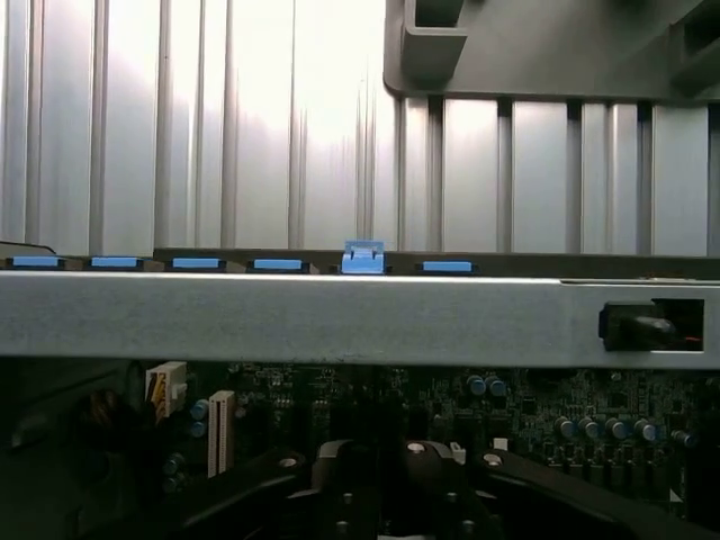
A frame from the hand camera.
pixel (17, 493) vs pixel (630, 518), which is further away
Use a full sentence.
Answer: Of pixel (17, 493) and pixel (630, 518), the one with the larger depth is pixel (17, 493).
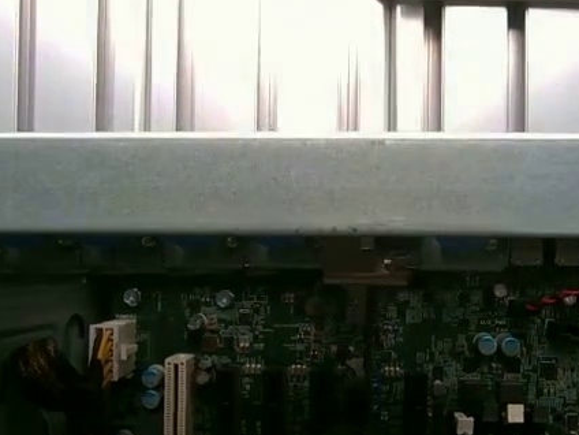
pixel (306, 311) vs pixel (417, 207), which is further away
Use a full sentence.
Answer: Of pixel (306, 311) and pixel (417, 207), the one with the larger depth is pixel (306, 311).
